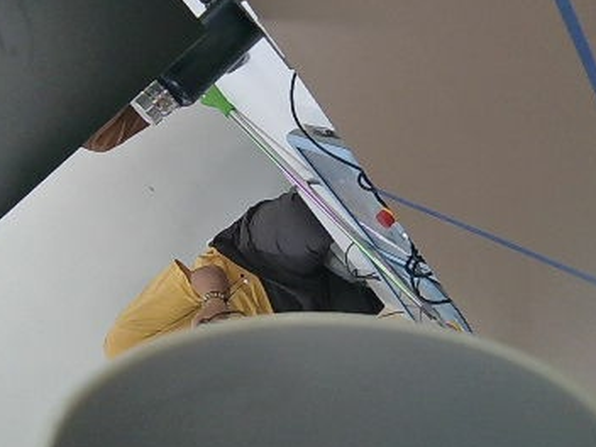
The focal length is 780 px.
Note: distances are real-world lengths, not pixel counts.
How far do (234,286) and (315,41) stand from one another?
1493 mm

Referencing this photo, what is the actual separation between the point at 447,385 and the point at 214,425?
42mm

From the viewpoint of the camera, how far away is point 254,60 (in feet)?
4.046

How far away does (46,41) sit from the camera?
768 millimetres

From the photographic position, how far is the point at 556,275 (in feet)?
2.356

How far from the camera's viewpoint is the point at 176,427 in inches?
5.38

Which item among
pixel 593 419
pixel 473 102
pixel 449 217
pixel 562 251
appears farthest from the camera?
pixel 449 217

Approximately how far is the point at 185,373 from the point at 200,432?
0.46 inches

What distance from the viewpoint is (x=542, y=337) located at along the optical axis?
87.6cm

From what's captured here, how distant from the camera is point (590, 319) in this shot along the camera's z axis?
2.403 ft

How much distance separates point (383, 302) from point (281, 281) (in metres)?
0.339

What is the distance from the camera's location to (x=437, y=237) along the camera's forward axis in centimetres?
87.7

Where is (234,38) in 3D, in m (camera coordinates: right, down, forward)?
(-0.076, -0.222, 0.937)

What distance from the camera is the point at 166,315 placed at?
2.162m

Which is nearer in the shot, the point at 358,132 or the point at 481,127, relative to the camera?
the point at 481,127

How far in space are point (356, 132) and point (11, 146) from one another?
34.8 cm

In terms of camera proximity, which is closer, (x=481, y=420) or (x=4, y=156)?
(x=481, y=420)

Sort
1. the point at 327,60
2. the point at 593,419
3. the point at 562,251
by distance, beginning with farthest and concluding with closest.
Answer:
the point at 327,60
the point at 562,251
the point at 593,419

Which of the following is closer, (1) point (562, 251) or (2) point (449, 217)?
(1) point (562, 251)

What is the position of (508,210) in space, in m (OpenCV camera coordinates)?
(0.181, -0.011, 0.686)

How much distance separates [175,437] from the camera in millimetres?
137

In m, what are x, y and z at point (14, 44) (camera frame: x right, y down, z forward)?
(-0.279, -0.176, 0.758)

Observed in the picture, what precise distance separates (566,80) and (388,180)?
38.5 cm
